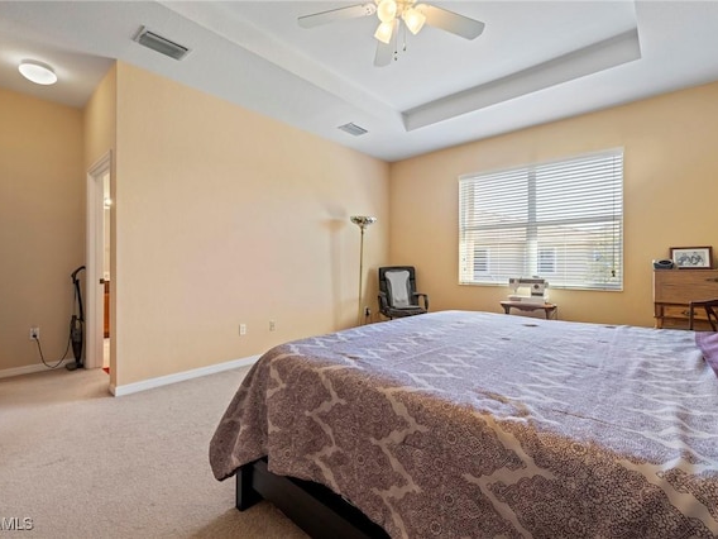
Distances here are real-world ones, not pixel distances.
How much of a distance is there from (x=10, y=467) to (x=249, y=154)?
296cm

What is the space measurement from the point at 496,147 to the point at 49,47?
434 centimetres

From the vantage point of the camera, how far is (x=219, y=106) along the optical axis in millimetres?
3357

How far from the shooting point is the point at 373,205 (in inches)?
203

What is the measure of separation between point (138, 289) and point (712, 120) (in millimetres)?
5034

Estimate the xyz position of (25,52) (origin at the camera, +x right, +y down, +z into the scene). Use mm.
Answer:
(-2543, -1654, 2603)

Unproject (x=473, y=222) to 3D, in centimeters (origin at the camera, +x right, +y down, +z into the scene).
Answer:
(147, -61, 457)

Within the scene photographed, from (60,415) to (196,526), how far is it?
1.71 m

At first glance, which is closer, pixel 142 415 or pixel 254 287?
pixel 142 415

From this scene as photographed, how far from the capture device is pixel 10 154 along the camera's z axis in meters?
3.19

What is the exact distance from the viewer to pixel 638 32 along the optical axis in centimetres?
244

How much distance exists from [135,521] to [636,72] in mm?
4392

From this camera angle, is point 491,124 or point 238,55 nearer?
point 238,55

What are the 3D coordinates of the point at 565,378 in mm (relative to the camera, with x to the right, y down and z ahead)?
(704, 373, 1215)

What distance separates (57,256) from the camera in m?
3.48

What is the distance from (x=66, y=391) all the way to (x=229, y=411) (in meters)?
2.26

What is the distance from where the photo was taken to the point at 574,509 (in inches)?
28.3

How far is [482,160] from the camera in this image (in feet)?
14.5

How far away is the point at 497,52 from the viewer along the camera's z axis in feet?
9.57

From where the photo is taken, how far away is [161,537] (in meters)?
1.36

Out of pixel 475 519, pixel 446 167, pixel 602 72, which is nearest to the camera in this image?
pixel 475 519

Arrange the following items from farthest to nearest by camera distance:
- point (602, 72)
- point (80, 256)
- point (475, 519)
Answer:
point (80, 256) → point (602, 72) → point (475, 519)

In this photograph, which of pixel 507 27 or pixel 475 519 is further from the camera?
pixel 507 27
